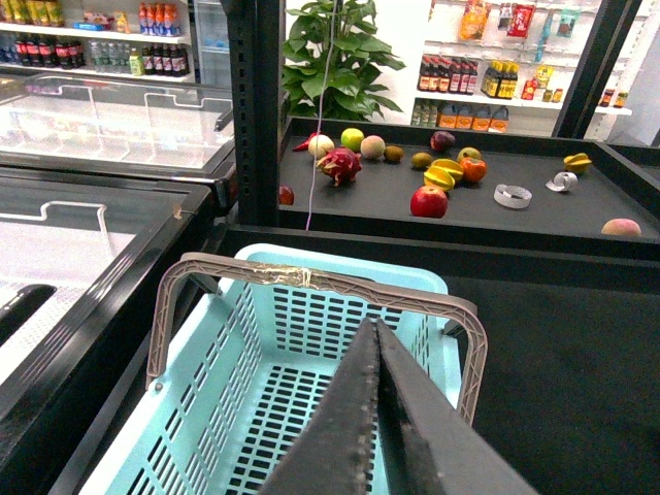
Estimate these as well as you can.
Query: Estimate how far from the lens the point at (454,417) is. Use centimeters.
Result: Close to 6.8 cm.
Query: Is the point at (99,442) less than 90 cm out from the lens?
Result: yes
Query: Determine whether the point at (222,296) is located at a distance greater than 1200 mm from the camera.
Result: no
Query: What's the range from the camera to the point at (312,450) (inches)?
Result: The point at (312,450) sits about 2.4 in away.
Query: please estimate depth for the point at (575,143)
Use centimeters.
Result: Close to 151.3 cm.
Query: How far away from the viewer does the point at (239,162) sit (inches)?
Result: I'd estimate 31.9 in.
